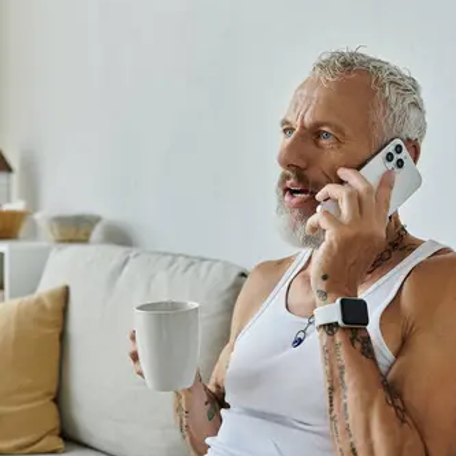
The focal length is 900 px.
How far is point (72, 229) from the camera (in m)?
2.799
